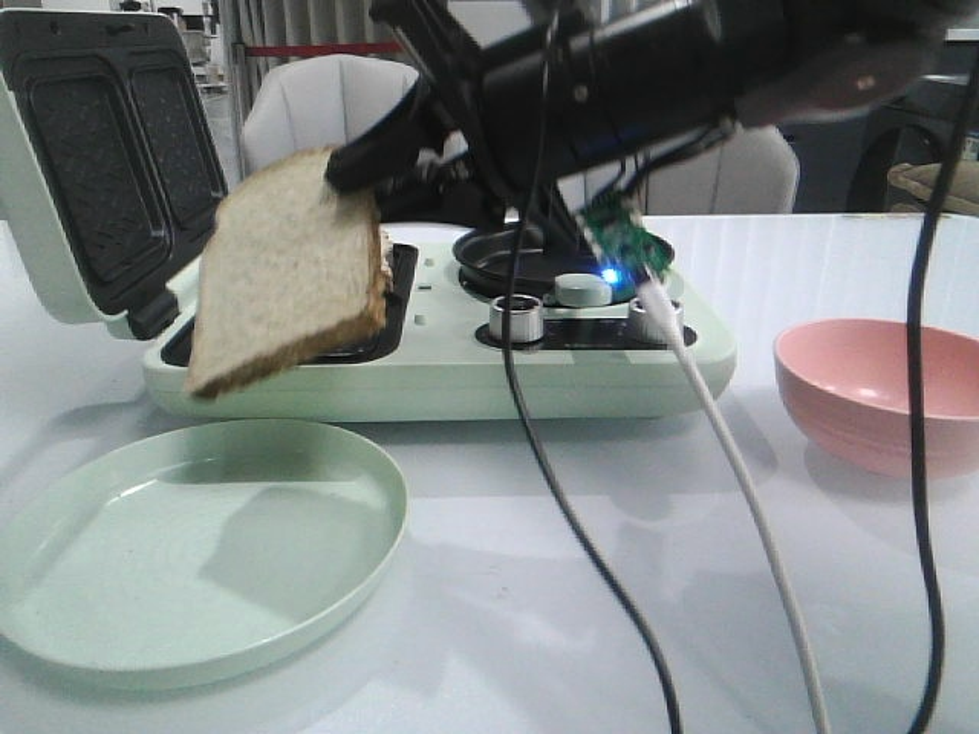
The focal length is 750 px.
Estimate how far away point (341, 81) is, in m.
1.81
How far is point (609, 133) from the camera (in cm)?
29.5
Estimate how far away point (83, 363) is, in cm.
57.5
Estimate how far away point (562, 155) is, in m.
0.30
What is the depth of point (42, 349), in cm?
60.1
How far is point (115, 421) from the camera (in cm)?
49.1
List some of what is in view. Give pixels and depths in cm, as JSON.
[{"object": "green breakfast maker lid", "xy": [112, 162], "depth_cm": 46.6}]
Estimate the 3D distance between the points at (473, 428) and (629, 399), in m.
0.10
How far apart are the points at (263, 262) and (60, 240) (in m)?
0.11
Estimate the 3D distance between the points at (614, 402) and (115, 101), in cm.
36.2
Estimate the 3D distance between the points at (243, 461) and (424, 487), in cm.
10.6
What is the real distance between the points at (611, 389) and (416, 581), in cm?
15.5
